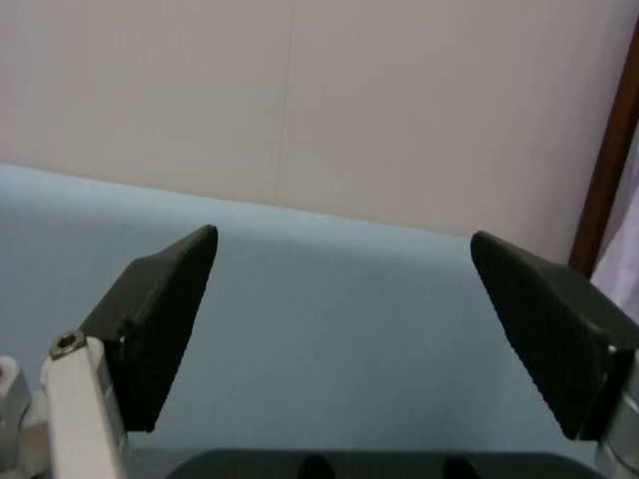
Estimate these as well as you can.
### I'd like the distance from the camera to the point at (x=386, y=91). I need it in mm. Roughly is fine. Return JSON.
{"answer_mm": 690}

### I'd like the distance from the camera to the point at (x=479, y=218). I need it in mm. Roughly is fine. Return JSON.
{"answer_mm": 784}

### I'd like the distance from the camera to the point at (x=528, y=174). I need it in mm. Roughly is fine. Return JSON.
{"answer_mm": 775}

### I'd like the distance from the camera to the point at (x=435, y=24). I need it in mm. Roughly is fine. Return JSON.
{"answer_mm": 664}

